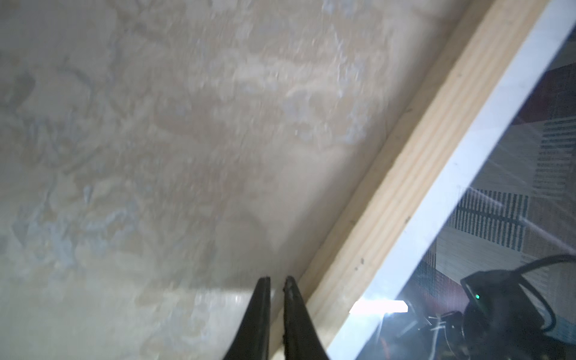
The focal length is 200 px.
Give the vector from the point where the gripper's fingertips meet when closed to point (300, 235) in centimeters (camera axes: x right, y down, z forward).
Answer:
(1.3, -2.1, 1.4)

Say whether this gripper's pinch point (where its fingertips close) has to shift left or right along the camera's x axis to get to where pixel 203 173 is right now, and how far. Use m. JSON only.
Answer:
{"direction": "left", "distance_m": 0.037}

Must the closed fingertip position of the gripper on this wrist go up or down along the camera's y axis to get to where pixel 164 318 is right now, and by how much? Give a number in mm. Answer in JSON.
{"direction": "down", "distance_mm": 23}

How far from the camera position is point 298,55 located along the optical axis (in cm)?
10.1

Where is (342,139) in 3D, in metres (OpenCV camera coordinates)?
(0.033, -0.017, 0.104)

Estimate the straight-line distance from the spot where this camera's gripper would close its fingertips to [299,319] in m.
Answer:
0.028

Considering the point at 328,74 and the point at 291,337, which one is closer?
the point at 291,337

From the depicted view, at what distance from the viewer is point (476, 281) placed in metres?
0.105

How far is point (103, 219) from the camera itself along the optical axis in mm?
105

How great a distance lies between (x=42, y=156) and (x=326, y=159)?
0.145 m

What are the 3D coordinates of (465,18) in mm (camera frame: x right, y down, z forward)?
(93, -72, 99)

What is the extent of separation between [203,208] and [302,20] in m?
0.102

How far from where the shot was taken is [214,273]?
10.9 centimetres

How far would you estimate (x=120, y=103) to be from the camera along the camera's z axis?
0.101 metres

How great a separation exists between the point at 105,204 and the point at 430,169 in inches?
6.38

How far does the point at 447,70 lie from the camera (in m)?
0.094

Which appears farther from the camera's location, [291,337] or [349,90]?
[349,90]

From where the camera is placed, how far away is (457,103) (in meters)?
0.093

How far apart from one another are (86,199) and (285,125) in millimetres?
108

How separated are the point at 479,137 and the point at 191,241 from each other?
0.155 m

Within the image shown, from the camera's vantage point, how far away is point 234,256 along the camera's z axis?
0.355 ft

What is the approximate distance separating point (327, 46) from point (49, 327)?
203 millimetres

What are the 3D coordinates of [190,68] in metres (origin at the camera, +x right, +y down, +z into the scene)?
(-0.043, -0.049, 0.100)

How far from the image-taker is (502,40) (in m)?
0.093
